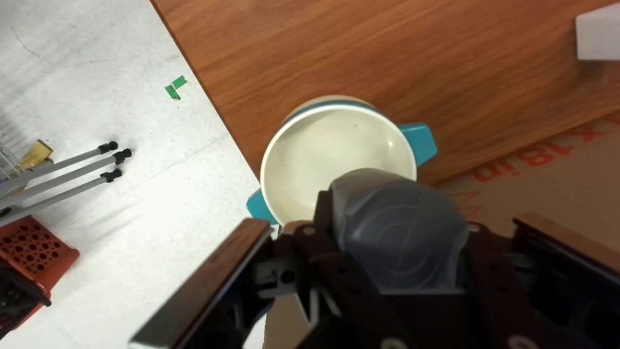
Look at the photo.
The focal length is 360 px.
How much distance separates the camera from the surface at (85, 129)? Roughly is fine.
Approx. 1111 mm.

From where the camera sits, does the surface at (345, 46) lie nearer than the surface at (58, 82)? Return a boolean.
True

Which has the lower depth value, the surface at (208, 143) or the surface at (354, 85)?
The surface at (354, 85).

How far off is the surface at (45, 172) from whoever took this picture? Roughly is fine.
Approx. 1022 mm.

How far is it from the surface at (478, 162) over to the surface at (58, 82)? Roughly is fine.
Approx. 1186 mm.

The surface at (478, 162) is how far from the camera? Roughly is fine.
Approx. 350 mm.

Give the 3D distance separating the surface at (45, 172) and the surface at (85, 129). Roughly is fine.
Approx. 174 mm.

